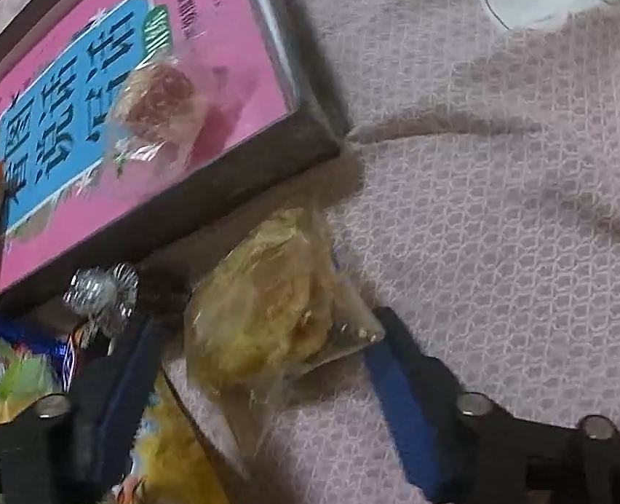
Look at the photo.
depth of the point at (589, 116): 10 cm
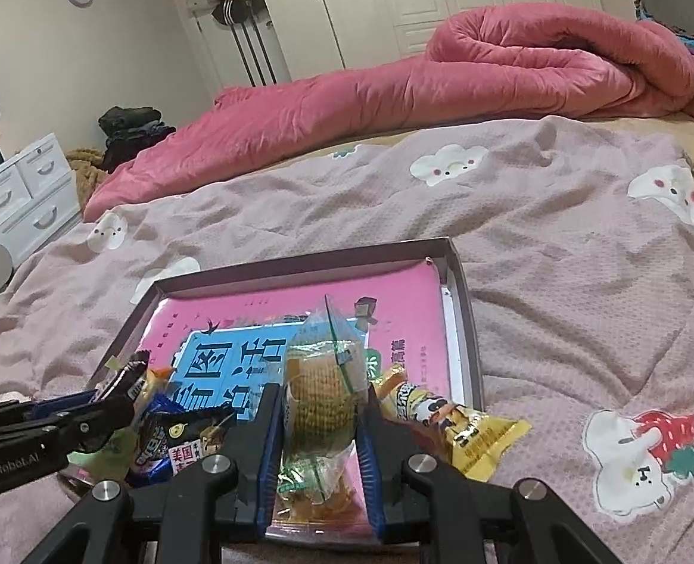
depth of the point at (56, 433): 11 cm
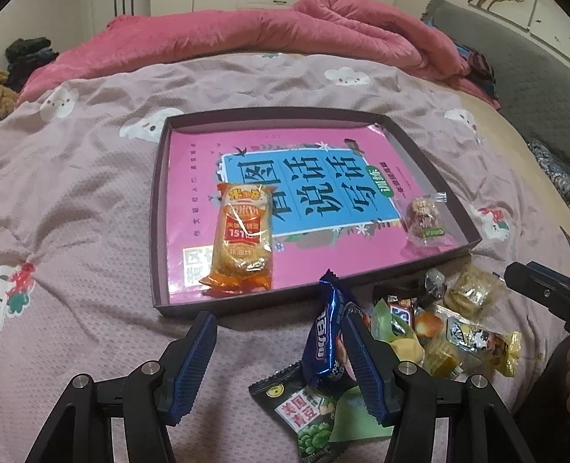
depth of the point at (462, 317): 18 cm
